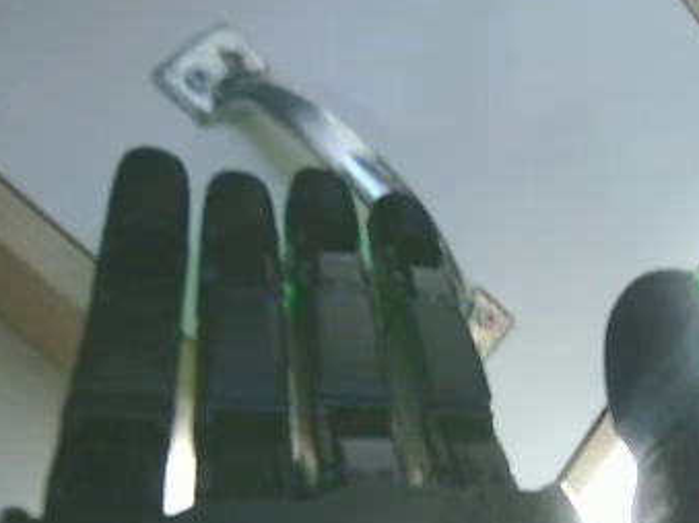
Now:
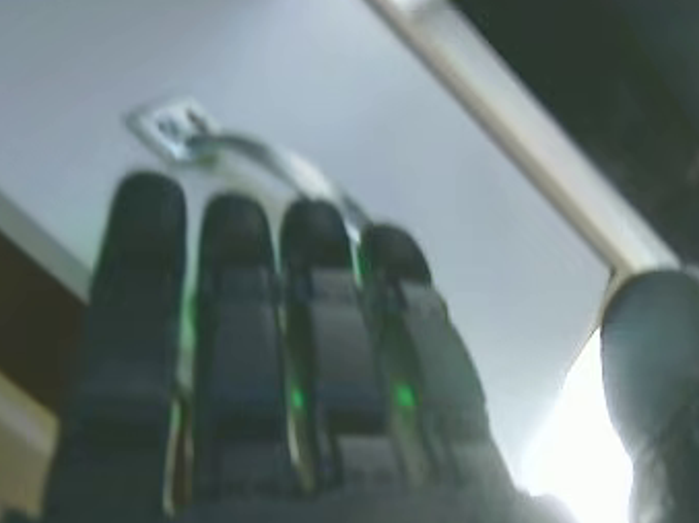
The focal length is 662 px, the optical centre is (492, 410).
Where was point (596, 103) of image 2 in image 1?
out of view
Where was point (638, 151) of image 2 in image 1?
out of view
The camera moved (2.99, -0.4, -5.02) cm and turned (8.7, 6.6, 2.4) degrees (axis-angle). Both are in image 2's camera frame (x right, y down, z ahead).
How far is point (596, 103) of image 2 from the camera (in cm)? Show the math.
Match in image 1: out of view, so can't triangulate
Depth: about 86.9 cm
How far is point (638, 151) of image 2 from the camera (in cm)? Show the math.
Match in image 1: out of view, so can't triangulate
Depth: about 88.5 cm
